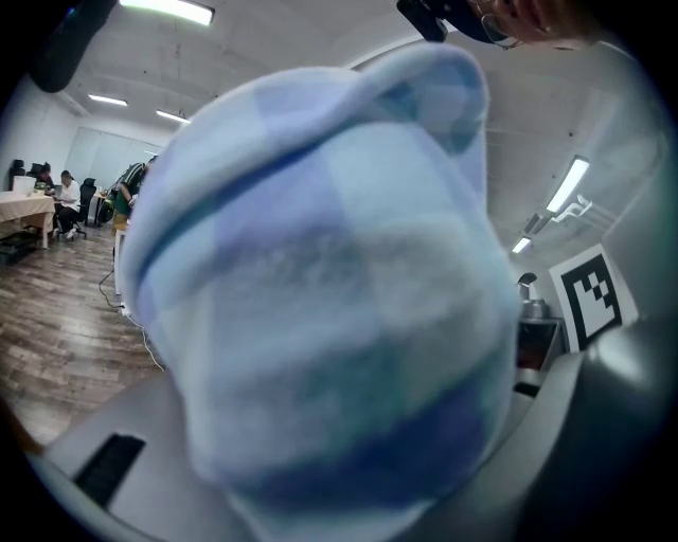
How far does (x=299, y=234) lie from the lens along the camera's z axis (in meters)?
0.10

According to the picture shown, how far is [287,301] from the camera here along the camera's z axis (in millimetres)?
87

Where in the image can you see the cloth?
(317,308)

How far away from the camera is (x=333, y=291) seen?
0.09 meters

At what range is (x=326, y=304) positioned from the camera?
3.34 inches
